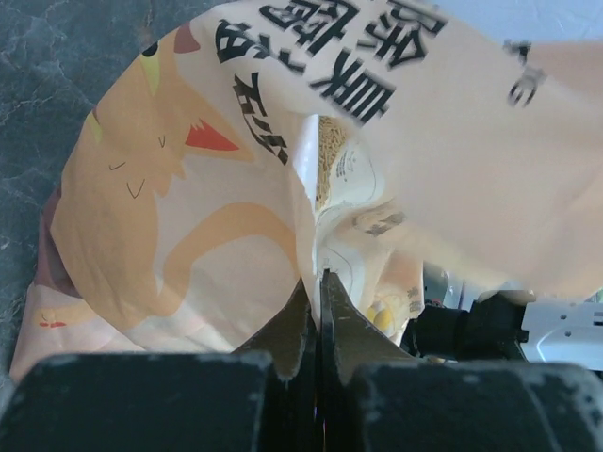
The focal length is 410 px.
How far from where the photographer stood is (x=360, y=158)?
0.398 feet

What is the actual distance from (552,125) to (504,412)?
0.11m

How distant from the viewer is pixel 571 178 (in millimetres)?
110

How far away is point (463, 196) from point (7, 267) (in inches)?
9.19

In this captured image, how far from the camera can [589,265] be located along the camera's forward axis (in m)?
0.11

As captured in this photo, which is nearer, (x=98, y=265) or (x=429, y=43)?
(x=429, y=43)

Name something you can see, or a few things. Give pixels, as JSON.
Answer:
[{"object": "film", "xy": [203, 217]}]

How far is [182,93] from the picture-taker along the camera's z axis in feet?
0.53

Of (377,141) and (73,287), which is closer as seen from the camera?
(377,141)

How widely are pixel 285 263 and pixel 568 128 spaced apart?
0.340ft

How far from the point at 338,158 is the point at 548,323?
366 mm

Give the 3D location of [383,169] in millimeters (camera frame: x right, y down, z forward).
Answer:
(25, -17, 120)

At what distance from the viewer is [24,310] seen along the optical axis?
0.23 meters

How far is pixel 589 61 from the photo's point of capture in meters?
0.12

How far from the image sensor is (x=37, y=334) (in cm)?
21.3

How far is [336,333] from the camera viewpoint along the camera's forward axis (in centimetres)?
8.7

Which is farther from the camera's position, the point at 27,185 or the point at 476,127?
the point at 27,185

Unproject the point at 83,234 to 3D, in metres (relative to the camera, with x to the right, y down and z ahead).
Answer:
(-0.101, 0.004, 0.195)
